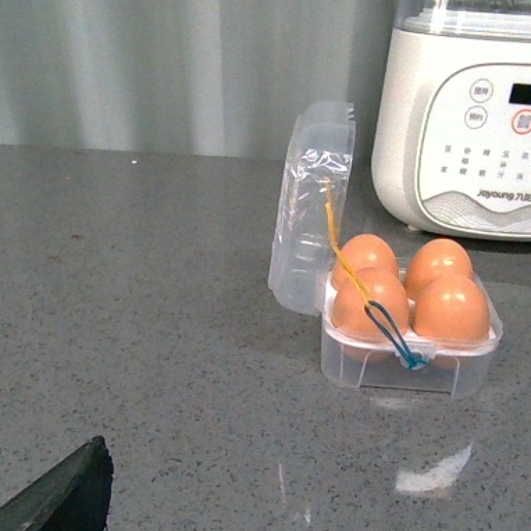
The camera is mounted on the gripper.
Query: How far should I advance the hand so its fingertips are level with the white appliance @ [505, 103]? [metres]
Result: About 0.379 m, forward only.
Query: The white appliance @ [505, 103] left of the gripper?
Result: no
